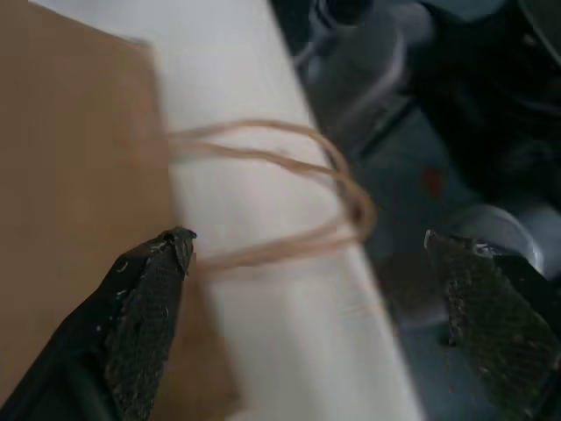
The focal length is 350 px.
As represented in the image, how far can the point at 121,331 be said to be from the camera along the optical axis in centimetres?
6.2

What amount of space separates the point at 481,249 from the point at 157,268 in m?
0.076

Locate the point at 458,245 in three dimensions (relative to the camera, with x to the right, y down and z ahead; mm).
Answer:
(45, 9, 88)

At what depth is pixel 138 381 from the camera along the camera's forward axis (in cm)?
6.7

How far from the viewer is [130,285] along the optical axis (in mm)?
68

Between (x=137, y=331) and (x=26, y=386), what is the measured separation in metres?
0.018

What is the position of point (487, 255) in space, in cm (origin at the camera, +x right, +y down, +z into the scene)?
(4.6, 1.0, 7.7)

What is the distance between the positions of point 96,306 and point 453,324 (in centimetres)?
8.8

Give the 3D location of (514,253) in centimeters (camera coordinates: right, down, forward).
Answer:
(5.3, 1.0, 7.8)

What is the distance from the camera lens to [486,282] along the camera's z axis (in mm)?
75

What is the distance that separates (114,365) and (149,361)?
14 millimetres

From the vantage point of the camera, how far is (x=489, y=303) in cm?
7.4

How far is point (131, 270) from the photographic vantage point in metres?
0.073

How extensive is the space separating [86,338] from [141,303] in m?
0.013

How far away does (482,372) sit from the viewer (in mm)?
76

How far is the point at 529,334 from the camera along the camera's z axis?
0.206 ft

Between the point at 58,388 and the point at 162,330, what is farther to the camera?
the point at 162,330

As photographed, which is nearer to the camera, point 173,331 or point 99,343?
point 99,343

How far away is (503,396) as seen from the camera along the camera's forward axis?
0.069m

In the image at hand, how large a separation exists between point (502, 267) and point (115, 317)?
0.078 meters

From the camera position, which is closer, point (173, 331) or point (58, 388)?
point (58, 388)
